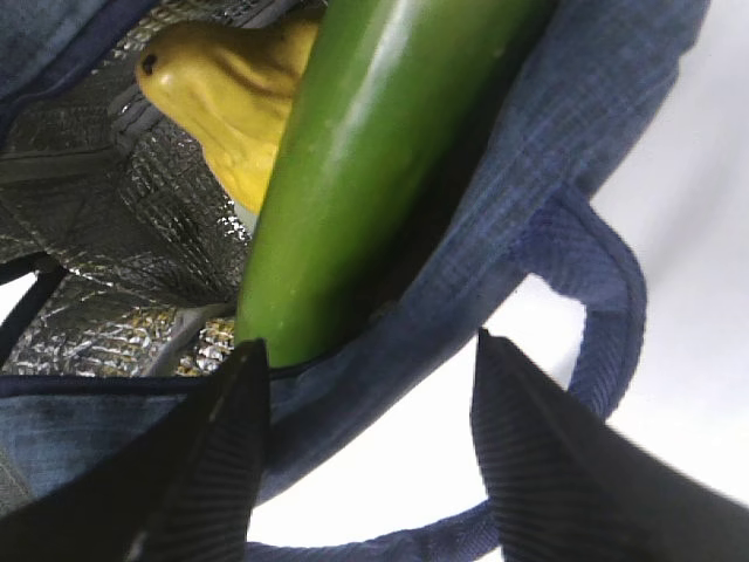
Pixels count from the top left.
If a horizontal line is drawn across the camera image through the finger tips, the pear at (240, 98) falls above it.
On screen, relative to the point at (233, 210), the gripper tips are lower.
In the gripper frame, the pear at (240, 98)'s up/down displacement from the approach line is 4.9 cm up.
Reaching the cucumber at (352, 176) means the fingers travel 0.4 cm left, 3.6 cm up and 2.9 cm forward.
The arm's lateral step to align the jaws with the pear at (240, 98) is 3.4 cm left.
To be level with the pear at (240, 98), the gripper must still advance 5.9 cm.
